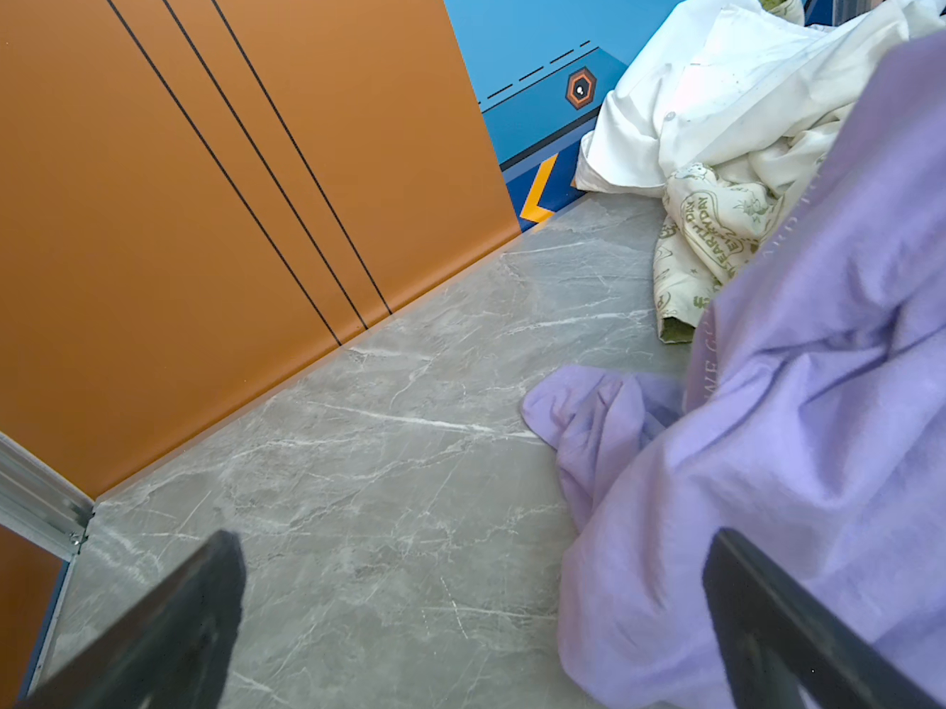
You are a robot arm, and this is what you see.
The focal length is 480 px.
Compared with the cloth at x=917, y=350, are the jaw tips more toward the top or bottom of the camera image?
Bottom
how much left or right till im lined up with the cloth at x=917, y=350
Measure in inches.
right 6.2
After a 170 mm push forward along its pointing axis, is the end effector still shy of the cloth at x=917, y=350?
No
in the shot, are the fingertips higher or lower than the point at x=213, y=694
Higher
